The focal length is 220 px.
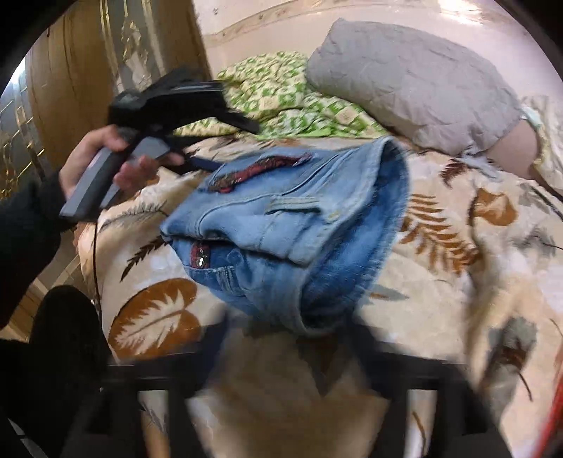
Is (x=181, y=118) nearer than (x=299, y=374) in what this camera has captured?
No

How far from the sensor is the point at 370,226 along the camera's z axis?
0.164m

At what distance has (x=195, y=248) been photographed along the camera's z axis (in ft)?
0.589

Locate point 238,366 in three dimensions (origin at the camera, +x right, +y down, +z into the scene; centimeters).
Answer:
(-3.5, 8.9, 14.2)

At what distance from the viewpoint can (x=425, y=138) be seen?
319mm

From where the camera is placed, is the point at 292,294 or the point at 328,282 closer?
the point at 292,294

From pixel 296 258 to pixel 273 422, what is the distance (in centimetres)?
11.3

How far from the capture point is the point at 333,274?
0.480 feet

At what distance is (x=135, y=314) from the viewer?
0.620 feet

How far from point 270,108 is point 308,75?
7.06 inches

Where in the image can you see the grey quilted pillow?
(414, 80)

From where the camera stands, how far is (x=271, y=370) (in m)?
0.137

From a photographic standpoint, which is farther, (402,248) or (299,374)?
(402,248)

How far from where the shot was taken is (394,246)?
0.201 m

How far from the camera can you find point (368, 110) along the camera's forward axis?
1.330ft

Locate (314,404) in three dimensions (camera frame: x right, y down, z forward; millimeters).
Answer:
(19, 104, 115)

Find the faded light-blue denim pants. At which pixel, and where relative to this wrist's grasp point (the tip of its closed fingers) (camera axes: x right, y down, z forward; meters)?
(291,229), offset (0.003, -0.046, -0.010)

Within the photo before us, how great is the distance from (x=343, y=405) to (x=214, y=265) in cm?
14.7

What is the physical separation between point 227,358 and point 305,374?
6.1cm
